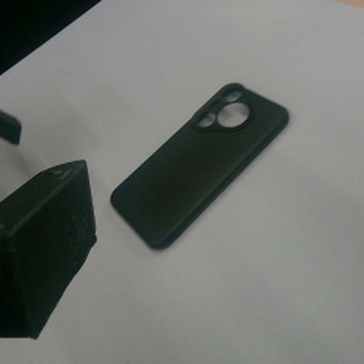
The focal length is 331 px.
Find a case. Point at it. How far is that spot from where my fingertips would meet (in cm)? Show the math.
Where the fingertips would meet: at (238, 200), depth: about 11.2 cm
Case: at (202, 173), depth: about 27.4 cm
Ahead = object depth - fingertip depth = 27.4 - 11.2 = 16.2 cm
Right of the fingertips: about -1.7 cm
Down from the fingertips: about -1.3 cm
Straight-line distance = sqrt(ahead^2 + right^2 + down^2) = sqrt(16.2^2 + (-1.7)^2 + (-1.3)^2) = 16.3 cm
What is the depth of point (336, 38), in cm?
32.9
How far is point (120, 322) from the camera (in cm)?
23.7
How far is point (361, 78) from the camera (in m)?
0.294
